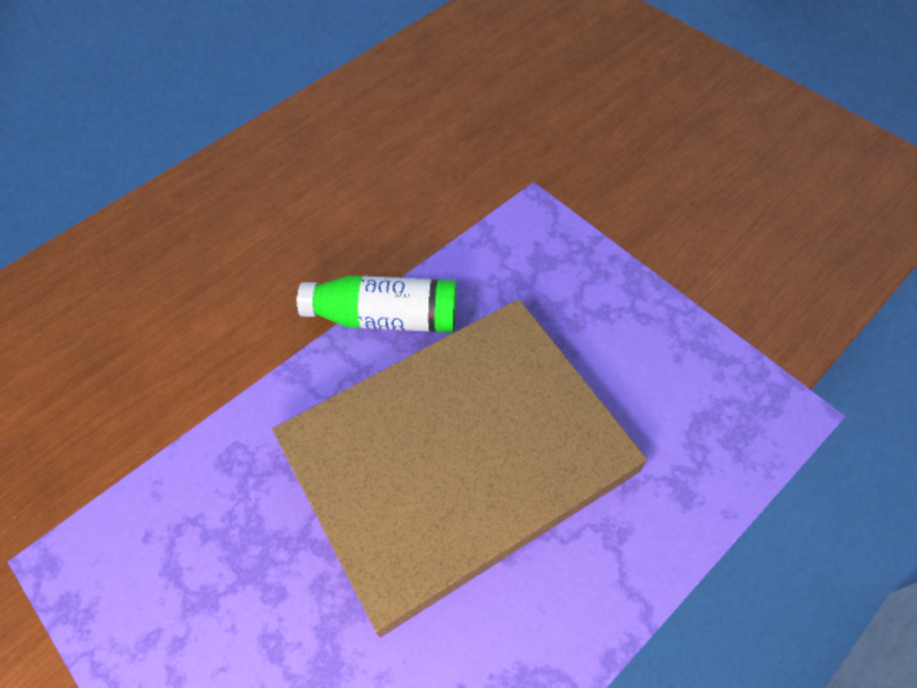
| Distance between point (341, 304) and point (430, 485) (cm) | 17 cm |
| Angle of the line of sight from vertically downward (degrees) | 31° |
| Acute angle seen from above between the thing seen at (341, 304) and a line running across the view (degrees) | 4° |
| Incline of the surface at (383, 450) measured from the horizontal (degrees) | 0° |
